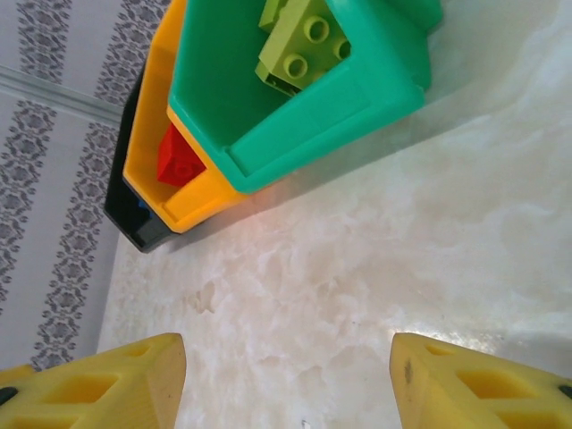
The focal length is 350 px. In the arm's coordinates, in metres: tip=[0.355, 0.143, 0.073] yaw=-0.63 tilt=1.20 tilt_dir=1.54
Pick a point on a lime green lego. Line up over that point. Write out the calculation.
Lime green lego: at (307, 45)
Going straight down, the gripper lands at: (431, 356)
Offset right in the image ≈ 0.002 m
Offset up in the image ≈ 0.120 m
Image right, in the arm's axes = (cos(yaw), sin(yaw)) = (cos(-0.63), sin(-0.63)) = (0.808, -0.589)
Image up, in the arm's axes = (-sin(yaw), cos(yaw)) = (0.589, 0.808)
Move = offset right · image right + offset up · image up = 0.002 · (0.808, -0.589) + 0.120 · (0.589, 0.808) = (0.072, 0.096) m
Goal = tip + move = (0.355, 0.143) + (0.072, 0.096) = (0.427, 0.239) m
Distance to move = √(0.072² + 0.096²) = 0.120 m
Lined up before the move (within 0.02 m)? 0.120 ≥ 0.02, so no
